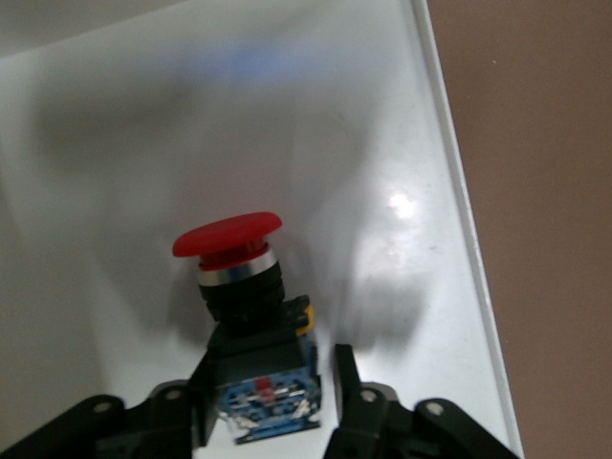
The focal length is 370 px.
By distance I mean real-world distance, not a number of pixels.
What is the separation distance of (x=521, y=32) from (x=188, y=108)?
152 mm

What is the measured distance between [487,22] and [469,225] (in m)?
0.093

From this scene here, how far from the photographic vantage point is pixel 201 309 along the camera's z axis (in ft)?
0.547

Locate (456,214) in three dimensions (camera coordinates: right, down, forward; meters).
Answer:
(0.064, -0.007, 0.160)

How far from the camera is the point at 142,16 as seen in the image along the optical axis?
0.495ft

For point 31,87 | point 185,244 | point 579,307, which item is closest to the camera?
point 185,244

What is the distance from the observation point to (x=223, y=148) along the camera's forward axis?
0.157 meters

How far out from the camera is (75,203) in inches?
6.41

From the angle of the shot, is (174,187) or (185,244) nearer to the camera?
(185,244)

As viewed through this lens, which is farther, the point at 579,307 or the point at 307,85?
the point at 579,307

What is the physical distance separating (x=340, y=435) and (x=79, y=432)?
6.9 cm

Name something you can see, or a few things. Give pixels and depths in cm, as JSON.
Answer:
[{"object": "button", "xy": [240, 288], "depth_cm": 13.7}, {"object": "drawer", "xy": [382, 143], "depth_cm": 15.6}]

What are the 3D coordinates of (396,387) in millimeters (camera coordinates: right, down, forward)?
(40, 72, 169)

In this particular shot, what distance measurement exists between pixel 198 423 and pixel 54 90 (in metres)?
0.148

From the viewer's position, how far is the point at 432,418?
0.337 ft

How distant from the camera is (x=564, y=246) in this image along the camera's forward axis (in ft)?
0.574

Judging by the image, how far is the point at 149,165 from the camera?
15.9cm

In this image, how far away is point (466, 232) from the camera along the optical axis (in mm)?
159
